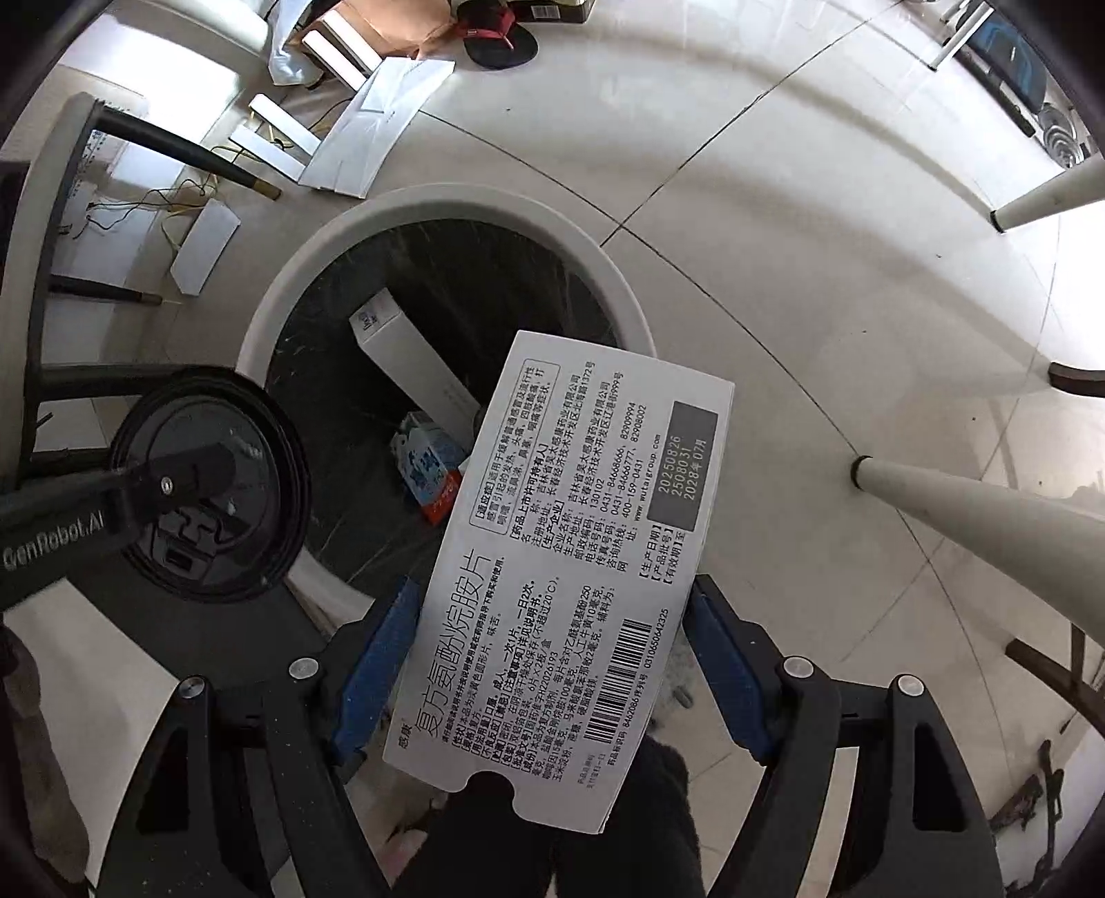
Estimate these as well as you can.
Question: How much jaw opening does the white medicine box at (572,552) require?
[A] 0.037 metres
[B] 0.067 metres
Answer: B

